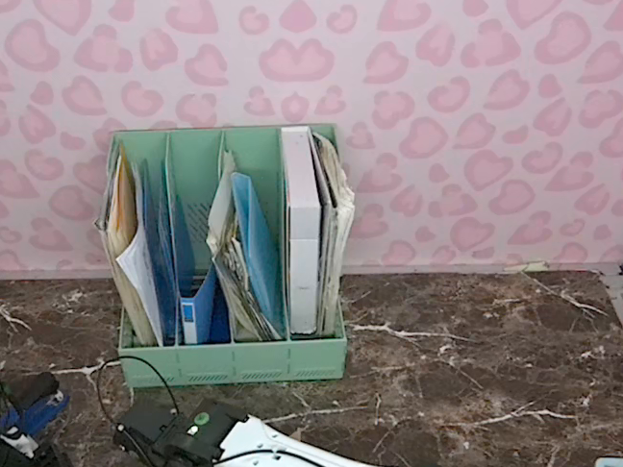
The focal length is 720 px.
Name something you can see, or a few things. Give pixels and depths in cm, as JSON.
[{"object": "papers and folders stack", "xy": [244, 272], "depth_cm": 97.0}, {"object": "mint green file organizer", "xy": [229, 242], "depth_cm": 95.6}]
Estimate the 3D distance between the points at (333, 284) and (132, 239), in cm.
30.7
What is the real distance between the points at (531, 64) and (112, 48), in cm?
57.3
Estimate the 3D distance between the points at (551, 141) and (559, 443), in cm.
45.0
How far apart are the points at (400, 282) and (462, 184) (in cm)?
18.9
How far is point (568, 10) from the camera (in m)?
0.939
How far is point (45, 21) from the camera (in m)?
0.942
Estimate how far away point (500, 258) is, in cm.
126.4
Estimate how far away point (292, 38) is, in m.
0.970
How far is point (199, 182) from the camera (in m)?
1.094
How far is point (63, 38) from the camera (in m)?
0.960
